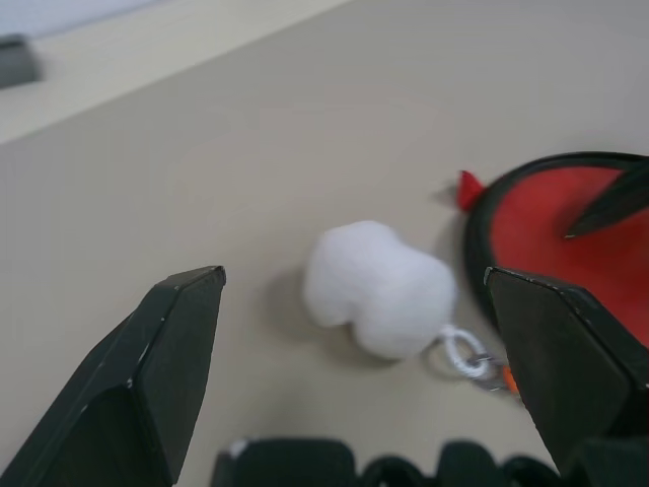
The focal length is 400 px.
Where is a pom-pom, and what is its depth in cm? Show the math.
Position in the image: (381, 288)
Opposite edges: (312, 253), (445, 325)
Span in pixels = √((445 − 312)² + (325 − 253)²) = 151 px
True span ≈ 6.8 cm
Distance from the camera = focal length × true span ÷ span in pixels = 400 × 6.8 ÷ 151 = 18.0 cm
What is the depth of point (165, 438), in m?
0.065
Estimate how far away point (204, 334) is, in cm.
8.7
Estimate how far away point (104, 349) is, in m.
0.063
